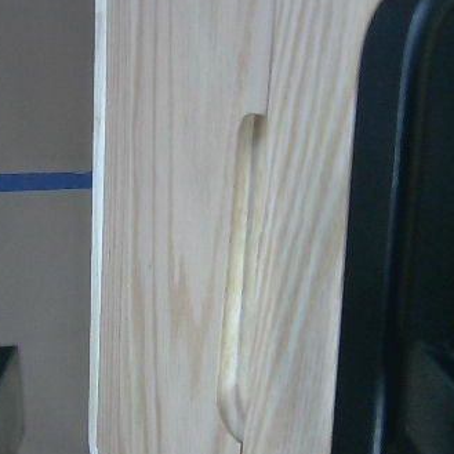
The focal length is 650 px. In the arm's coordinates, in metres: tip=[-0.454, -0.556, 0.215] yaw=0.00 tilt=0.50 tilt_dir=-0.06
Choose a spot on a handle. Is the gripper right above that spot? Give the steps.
Handle: at (392, 224)
Going straight down, the gripper lands at: (4, 202)
Offset right in the image ≈ 0.024 m
Offset up in the image ≈ 0.040 m (measured parallel to the ground, though from here the point appears below the landing spot)
Image right, in the arm's axes = (cos(yaw), sin(yaw)) = (cos(0.00), sin(0.00)) = (1.000, 0.000)
Image up, in the arm's axes = (-sin(yaw), cos(yaw)) = (0.000, 1.000)
Move = offset right * image right + offset up * image up = 0.024 * (1.000, 0.000) + 0.040 * (0.000, 1.000) = (0.024, 0.040) m
Goal = tip + move = (-0.454, -0.556) + (0.024, 0.040) = (-0.430, -0.516) m
Length of the move = sqrt(0.024^2 + 0.040^2) = 0.047 m
Lined up (within 0.02 m)? 0.047 >= 0.02, so no
